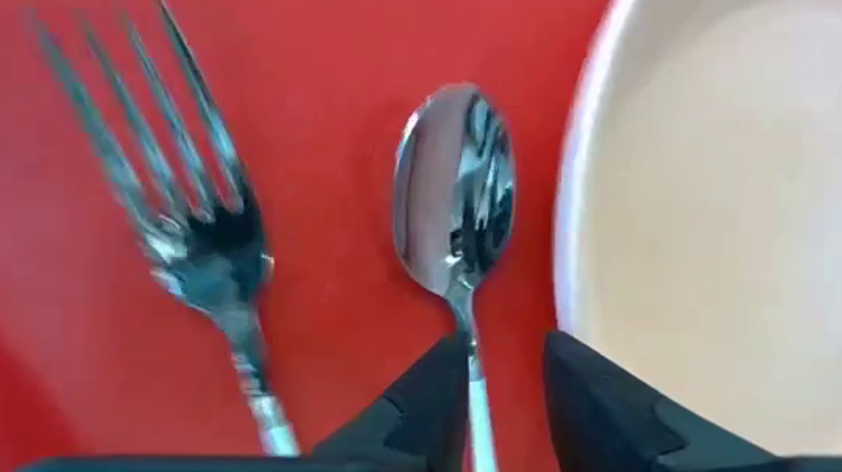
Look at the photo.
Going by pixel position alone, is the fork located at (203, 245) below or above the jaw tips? above
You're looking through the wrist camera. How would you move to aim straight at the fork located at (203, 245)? left 2.7 inches, up 0.8 inches
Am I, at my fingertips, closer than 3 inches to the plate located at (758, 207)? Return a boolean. false
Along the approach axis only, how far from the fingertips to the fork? roughly 0.4 inches
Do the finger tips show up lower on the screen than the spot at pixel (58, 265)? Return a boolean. true
